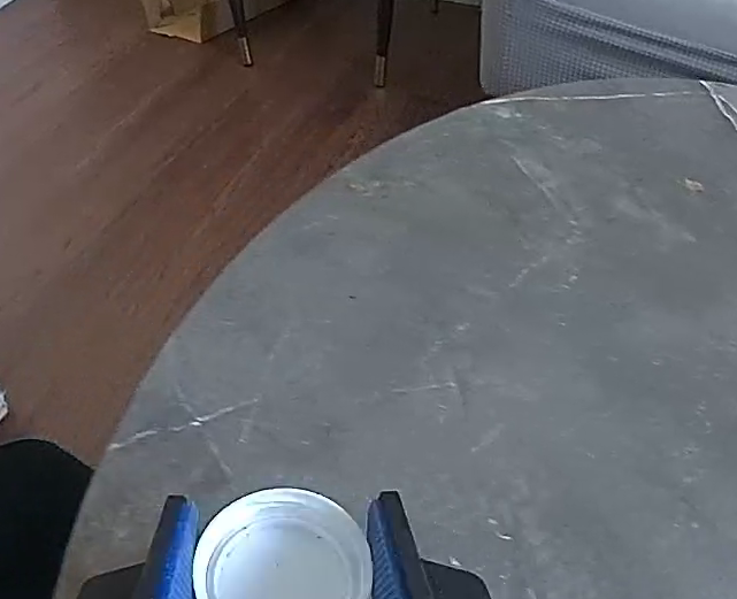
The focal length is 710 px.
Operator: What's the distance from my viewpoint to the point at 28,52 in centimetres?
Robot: 157.3
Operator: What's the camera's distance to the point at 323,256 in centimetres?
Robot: 22.4
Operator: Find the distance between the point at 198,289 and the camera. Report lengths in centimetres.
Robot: 95.5
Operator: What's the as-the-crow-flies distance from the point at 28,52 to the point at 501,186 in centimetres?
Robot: 171.0
